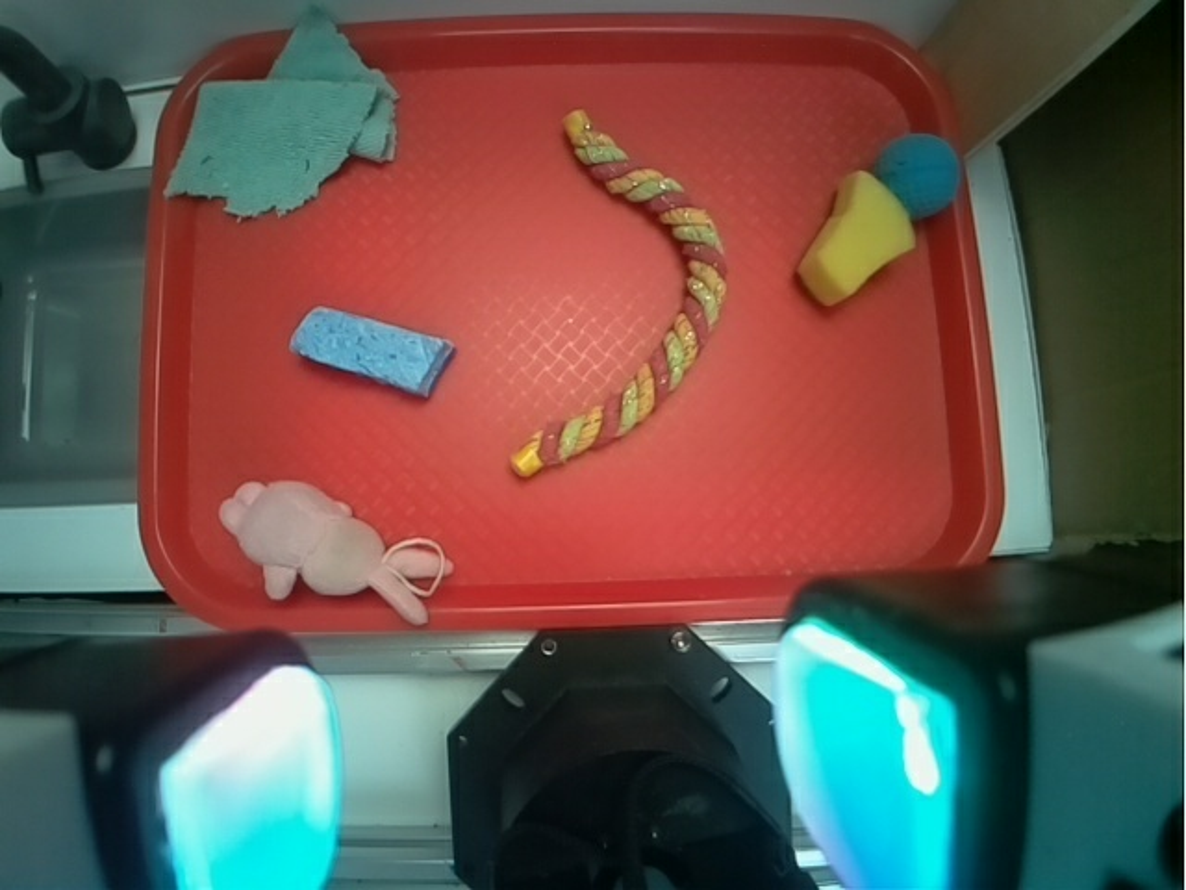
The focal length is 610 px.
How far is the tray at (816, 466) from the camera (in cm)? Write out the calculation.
Real size ≈ 40.3 cm
Opposite edges: (143, 339), (982, 303)
Apparent size = √((982 − 143)² + (339 − 303)²) = 840 px
Distance from the camera = focal length × real size ÷ apparent size = 610 × 40.3 ÷ 840 = 29.3 cm
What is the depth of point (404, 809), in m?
0.272
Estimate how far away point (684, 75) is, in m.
0.306
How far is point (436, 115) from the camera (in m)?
0.301
